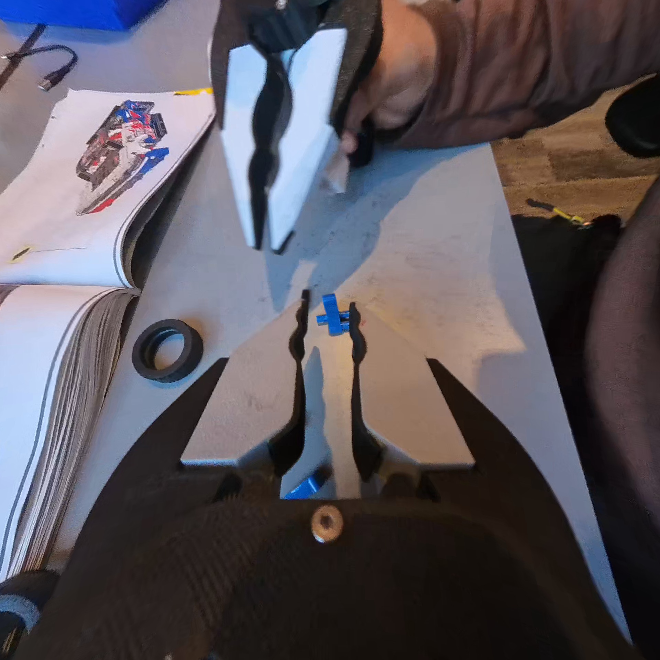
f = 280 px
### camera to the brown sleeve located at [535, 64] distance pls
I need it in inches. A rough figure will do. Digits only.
8

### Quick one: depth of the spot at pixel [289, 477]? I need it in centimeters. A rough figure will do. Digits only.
16

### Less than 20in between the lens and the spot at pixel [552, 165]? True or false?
false

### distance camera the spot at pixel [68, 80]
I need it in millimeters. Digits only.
356

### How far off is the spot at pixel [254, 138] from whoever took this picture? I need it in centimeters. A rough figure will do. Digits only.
14

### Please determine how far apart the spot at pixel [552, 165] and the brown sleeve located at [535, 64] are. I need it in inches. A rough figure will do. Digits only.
47

